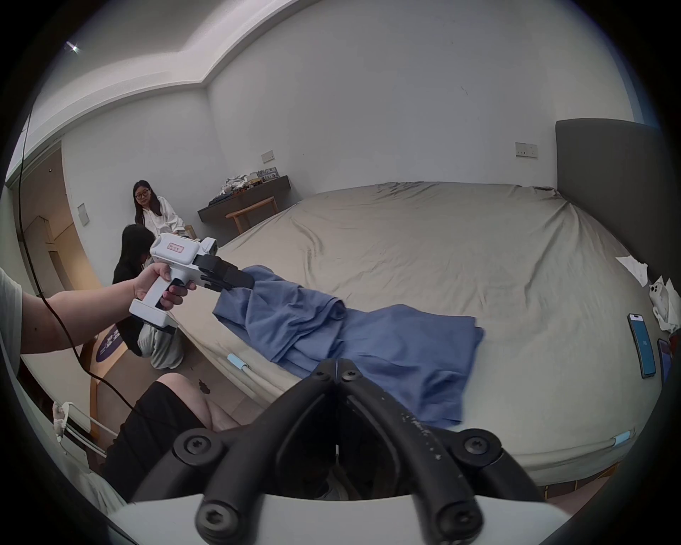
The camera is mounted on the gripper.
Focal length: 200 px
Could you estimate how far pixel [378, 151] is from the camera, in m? 1.305 m
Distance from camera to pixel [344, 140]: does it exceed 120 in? No
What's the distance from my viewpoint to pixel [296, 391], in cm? 7.2 cm
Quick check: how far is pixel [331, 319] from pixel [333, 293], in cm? 12.6 cm
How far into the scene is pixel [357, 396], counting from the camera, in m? 0.071 m
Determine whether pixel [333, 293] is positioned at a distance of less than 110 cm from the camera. Yes
